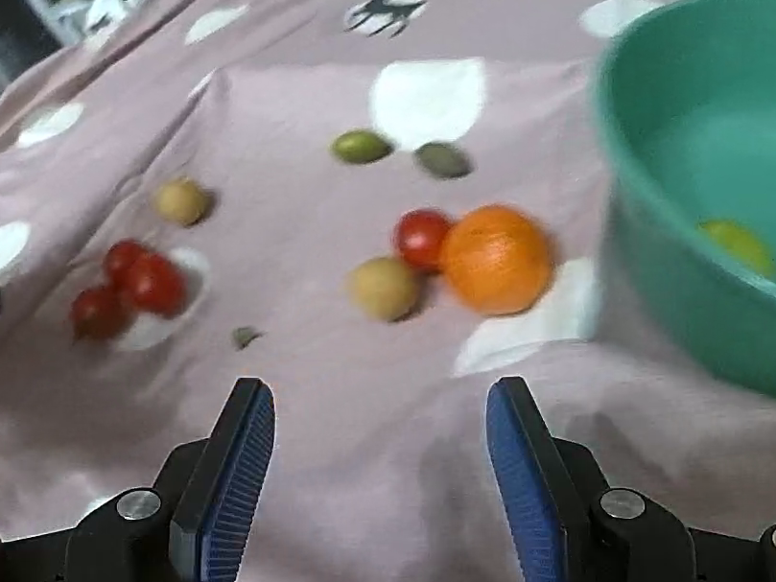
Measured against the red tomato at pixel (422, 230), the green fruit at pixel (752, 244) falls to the right in the image.
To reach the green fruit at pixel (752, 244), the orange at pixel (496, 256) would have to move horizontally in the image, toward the right.
